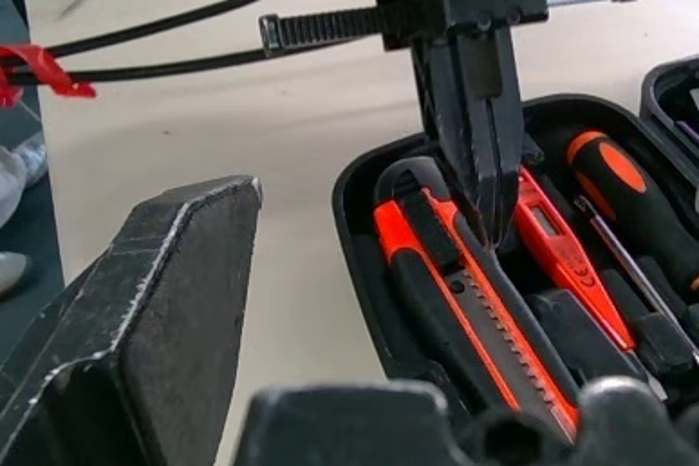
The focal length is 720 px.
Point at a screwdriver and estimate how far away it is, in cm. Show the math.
Position in the image: (625, 192)
Edges: (626, 237), (668, 200)
Span in pixels = √((668 - 626)² + (237 - 200)²) = 56 px
True span ≈ 2.2 cm
Depth = focal length × true span / span in pixels = 720 × 2.2 / 56 = 28.3 cm
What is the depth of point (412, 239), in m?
0.266
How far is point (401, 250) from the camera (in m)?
0.263
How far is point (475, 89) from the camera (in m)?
0.227
